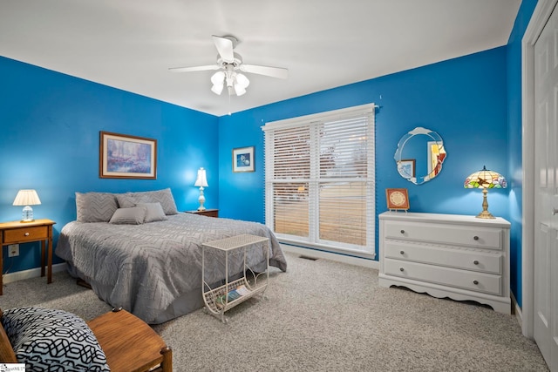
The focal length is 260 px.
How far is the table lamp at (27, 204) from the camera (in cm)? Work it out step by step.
Edges: (26, 189), (26, 221)
True size ≈ 35.9 cm
Size in pixels = 221 − 189 = 32 px
Depth = focal length × true size ÷ size in pixels = 260 × 35.9 ÷ 32 = 291.7 cm
